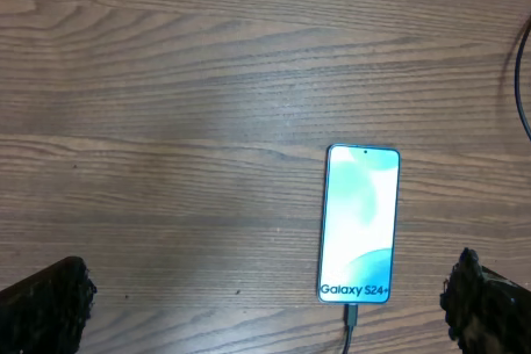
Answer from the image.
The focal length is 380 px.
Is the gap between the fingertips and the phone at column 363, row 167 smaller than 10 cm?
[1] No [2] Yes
1
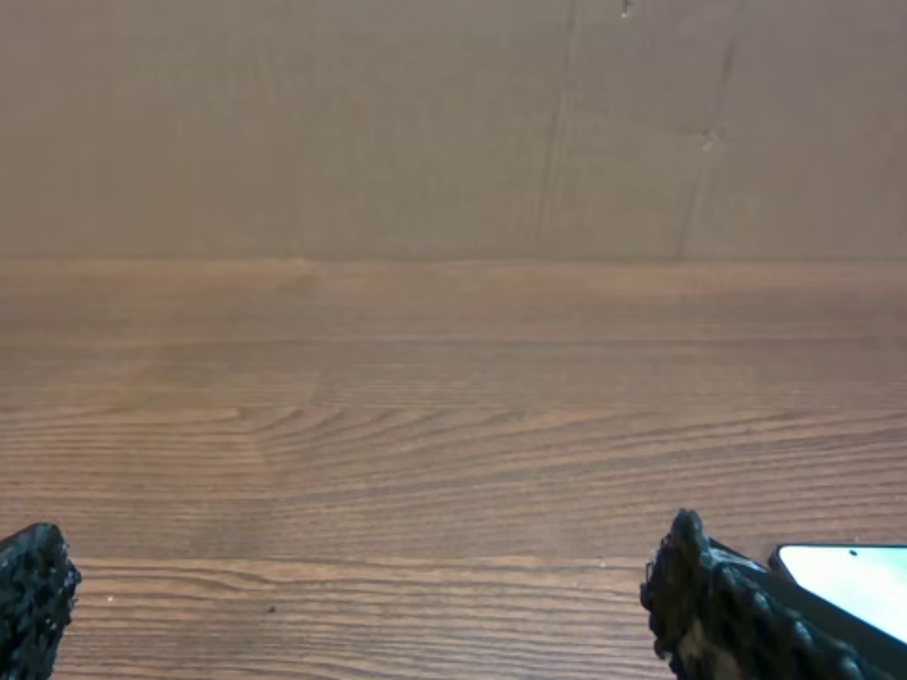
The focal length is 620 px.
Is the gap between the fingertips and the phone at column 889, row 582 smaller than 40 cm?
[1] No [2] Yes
2
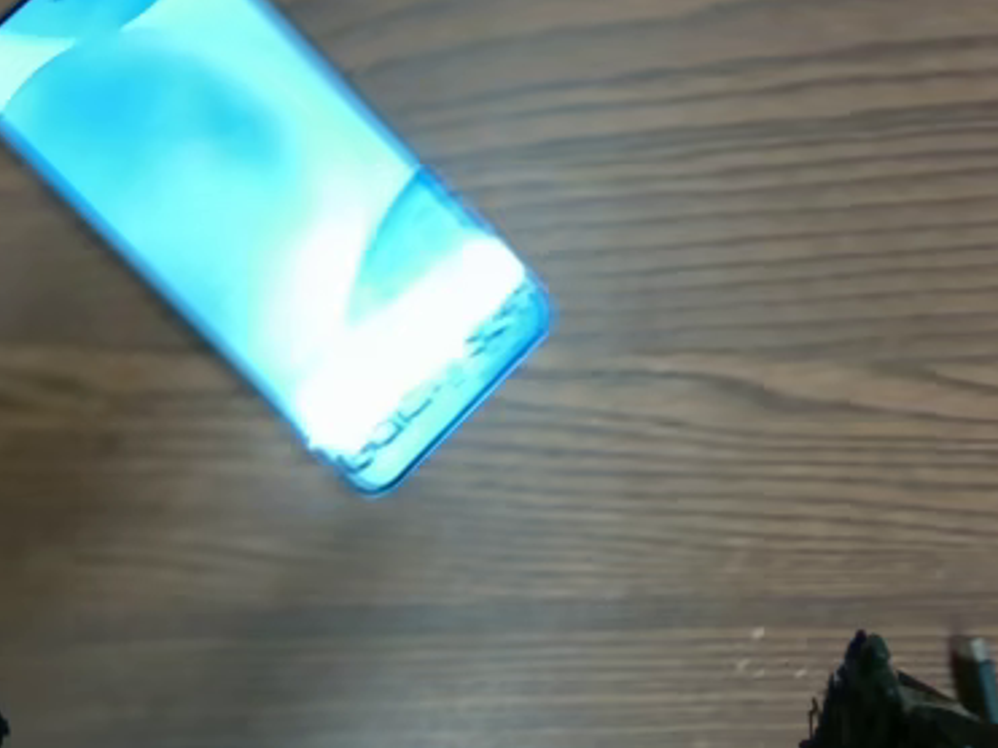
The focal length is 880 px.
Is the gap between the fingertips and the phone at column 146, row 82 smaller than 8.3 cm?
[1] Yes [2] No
2
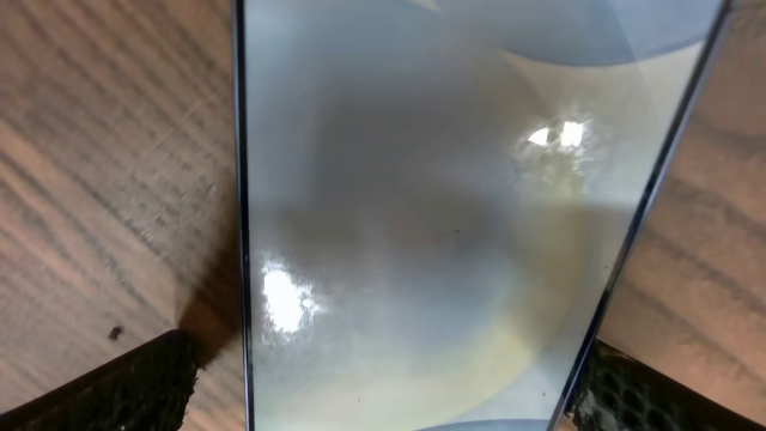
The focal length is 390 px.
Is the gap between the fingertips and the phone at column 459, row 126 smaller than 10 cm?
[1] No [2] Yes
2
